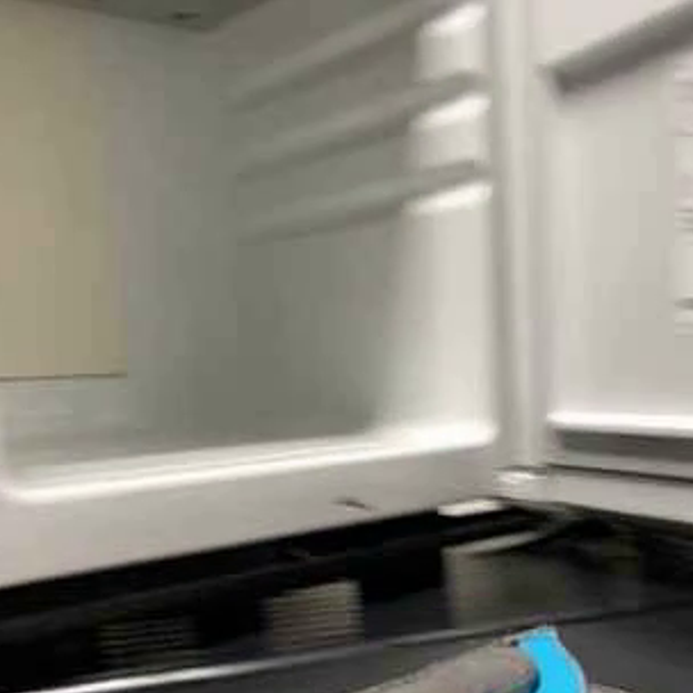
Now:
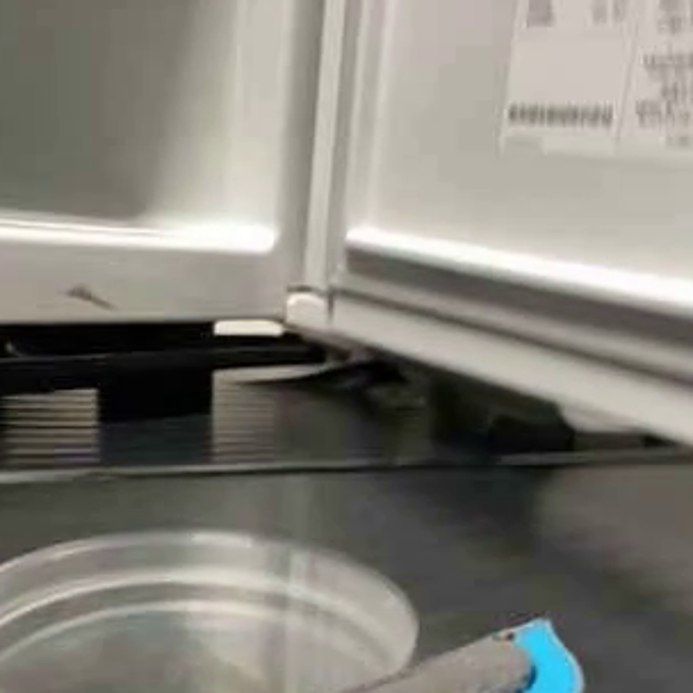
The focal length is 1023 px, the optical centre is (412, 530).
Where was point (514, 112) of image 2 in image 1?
[685, 304]
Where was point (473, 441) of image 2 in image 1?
[688, 580]
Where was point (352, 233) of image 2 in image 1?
[550, 416]
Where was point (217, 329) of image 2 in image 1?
[444, 512]
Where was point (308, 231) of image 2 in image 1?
[519, 421]
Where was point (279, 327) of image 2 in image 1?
[499, 502]
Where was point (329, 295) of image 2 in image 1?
[545, 471]
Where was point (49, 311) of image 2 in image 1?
[318, 520]
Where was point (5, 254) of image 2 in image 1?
[285, 480]
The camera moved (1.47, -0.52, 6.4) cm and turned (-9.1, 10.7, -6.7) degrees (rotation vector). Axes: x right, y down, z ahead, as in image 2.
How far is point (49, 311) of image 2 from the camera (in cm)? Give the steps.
Match in image 1: (318, 520)
Lens distortion: small
With the camera's turn undone = (318, 520) rotated by (9.1, -10.7, 6.7) degrees = (128, 329)
Disparity in x = 128 - 49 = 79 px
Pixels from centre = 128 - 412 = -284 px
Depth = (focal length * move right - pixels from centre * move ahead) / disparity = (1023 * 1.47 - (-284) * 6.4) / 79 = (1503.81 - (-1817.6)) / 79 = 3321.41 / 79 = 42.0 cm
